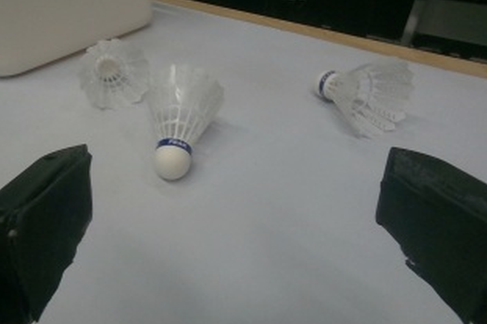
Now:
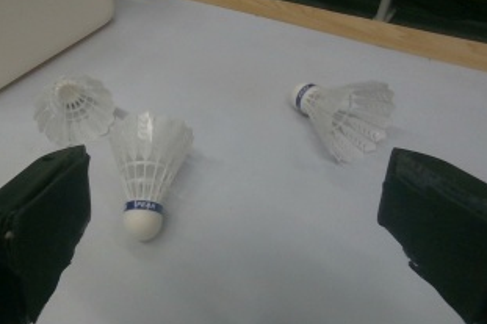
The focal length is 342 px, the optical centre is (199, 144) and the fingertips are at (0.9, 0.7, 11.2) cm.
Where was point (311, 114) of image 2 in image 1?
[334, 99]
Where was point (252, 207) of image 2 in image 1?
[276, 165]
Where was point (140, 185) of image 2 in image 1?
[173, 126]
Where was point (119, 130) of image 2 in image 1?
[158, 80]
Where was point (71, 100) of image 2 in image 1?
[108, 75]
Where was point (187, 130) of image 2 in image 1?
[219, 88]
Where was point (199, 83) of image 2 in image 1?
[228, 73]
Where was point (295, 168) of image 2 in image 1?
[317, 139]
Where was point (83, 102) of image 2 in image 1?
[120, 77]
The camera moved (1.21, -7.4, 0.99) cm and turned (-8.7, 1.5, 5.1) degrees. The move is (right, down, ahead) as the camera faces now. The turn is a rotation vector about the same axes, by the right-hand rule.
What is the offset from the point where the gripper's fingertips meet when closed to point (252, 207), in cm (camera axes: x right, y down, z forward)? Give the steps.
In image 1: (276, 165)
Lens distortion: small
With the camera's turn undone = (276, 165) rotated by (8.7, -1.5, -5.1) degrees = (266, 107)
Shift in y = 107 - 207 = -100 px
Pixels from centre = 107 - 144 = -37 px
Depth = (focal length × move down - pixels from centre × move ahead) / shift = (342 × (-7.4) - (-37) × 0.99) / (-100) = (-2530.8 - (-36.63)) / (-100) = -2494.17 / (-100) = 24.9 cm
Right of the camera = (x - centre x) × depth / focal length = (252 - 199) × 24.9 / 342 = 3.9 cm
Down from the camera = (y - centre y) × depth / focal length = (207 - 144) × 24.9 / 342 = 4.6 cm
From the fingertips = (right, down, depth) - fingertips = (3.9, 4.6, 24.9) - (0.9, 0.7, 11.2) = (3.0, 3.9, 13.7) cm
Between the fingers? no
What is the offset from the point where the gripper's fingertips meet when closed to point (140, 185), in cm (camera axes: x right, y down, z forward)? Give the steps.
In image 1: (173, 126)
Lens distortion: small
With the camera's turn undone = (173, 126) rotated by (8.7, -1.5, -5.1) degrees = (159, 76)
Shift in y = 76 - 185 = -109 px
Pixels from centre = 76 - 144 = -68 px
Depth = (focal length × move down - pixels from centre × move ahead) / shift = (342 × (-7.4) - (-68) × 0.99) / (-109) = (-2530.8 - (-67.32)) / (-109) = -2463.48 / (-109) = 22.6 cm
Right of the camera = (x - centre x) × depth / focal length = (140 - 199) × 22.6 / 342 = -3.9 cm
Down from the camera = (y - centre y) × depth / focal length = (185 - 144) × 22.6 / 342 = 2.7 cm
From the fingertips = (right, down, depth) - fingertips = (-3.9, 2.7, 22.6) - (0.9, 0.7, 11.2) = (-4.8, 2.0, 11.4) cm
Between the fingers? no
